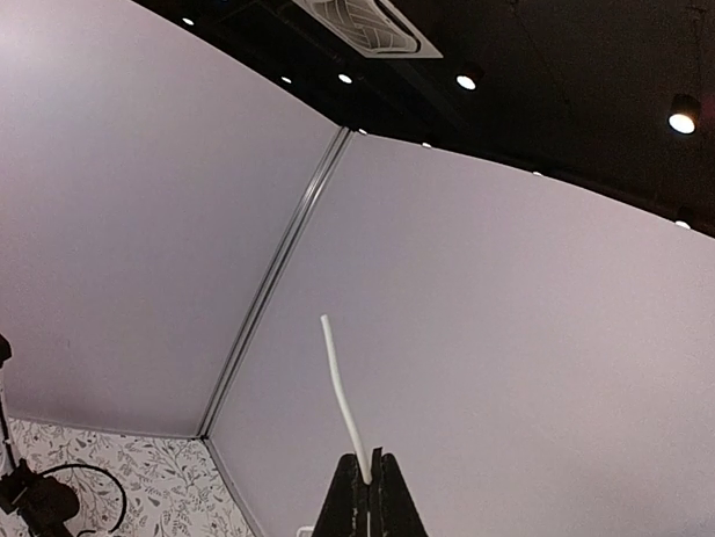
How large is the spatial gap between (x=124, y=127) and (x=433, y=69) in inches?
108.09

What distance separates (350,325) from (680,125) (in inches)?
83.95

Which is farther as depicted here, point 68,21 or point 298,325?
point 298,325

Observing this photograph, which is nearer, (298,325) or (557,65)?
(298,325)

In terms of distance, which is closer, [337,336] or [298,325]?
[337,336]

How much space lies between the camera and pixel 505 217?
24.12 inches

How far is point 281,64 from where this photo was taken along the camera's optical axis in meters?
2.930

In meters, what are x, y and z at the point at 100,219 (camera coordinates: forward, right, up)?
(0.700, -0.536, 0.100)

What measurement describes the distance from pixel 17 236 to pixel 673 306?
1.120m

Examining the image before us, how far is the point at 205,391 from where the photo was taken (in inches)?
39.90

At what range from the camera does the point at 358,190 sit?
0.881 meters

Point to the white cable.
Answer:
[341, 391]

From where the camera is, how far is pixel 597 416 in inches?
16.93

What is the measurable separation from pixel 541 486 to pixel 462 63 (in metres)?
2.849

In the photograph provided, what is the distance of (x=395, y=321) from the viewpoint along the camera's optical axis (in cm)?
70.9

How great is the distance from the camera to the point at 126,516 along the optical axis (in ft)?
1.990

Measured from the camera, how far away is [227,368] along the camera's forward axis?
1018mm

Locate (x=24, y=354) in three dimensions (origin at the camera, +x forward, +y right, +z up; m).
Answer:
(0.668, -0.761, -0.196)
